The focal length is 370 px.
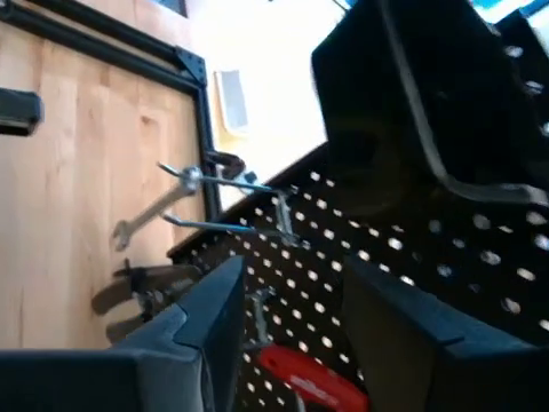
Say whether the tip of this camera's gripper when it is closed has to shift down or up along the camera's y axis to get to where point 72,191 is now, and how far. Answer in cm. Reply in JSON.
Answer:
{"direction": "up", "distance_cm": 3.6}

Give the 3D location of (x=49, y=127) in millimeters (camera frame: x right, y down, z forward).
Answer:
(-274, -95, 438)

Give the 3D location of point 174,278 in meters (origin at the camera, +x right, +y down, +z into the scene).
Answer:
(-0.069, 0.050, 0.252)

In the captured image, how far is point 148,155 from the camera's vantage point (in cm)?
52.4

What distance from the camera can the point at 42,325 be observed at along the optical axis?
0.35 m

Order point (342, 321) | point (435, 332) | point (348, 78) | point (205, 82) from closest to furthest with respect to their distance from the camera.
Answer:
point (435, 332)
point (348, 78)
point (342, 321)
point (205, 82)

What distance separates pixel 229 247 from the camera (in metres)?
0.39

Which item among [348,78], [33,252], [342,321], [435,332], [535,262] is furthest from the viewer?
[33,252]

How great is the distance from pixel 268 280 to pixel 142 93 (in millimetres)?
384

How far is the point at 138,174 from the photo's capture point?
0.50 metres

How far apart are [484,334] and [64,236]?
43.3 centimetres

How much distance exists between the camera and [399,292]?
0.262ft

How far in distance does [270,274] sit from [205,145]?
321 millimetres

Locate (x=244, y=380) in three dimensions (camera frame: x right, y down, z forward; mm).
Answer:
(-28, 161, 340)

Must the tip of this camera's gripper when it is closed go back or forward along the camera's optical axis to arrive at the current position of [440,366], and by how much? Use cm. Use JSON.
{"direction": "back", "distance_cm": 5.1}

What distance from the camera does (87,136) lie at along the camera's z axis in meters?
0.47

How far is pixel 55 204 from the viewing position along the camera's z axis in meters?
0.41

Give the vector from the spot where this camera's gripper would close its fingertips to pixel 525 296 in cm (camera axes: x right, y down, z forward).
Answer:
(12.1, 2.8, 8.3)

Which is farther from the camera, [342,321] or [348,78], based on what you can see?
[342,321]

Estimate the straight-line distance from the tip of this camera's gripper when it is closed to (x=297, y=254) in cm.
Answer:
20.8

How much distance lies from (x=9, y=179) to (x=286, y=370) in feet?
1.16

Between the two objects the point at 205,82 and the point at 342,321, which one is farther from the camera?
the point at 205,82

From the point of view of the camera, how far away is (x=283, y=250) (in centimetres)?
33.0

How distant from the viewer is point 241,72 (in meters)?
0.79

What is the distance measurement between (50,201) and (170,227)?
0.495 ft

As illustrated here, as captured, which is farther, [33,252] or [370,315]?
[33,252]

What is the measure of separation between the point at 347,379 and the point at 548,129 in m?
0.19
